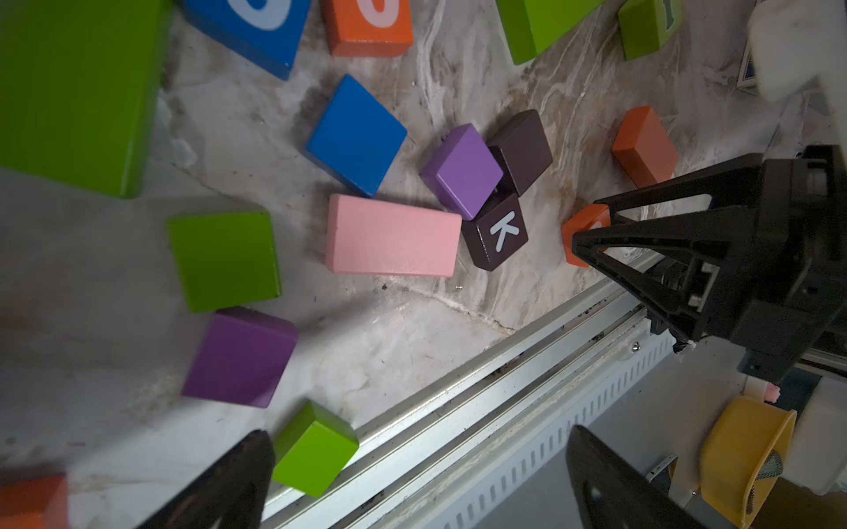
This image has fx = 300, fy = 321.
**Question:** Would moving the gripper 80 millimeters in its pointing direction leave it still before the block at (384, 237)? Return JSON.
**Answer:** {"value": false}

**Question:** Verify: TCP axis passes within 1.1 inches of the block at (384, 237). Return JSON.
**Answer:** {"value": false}

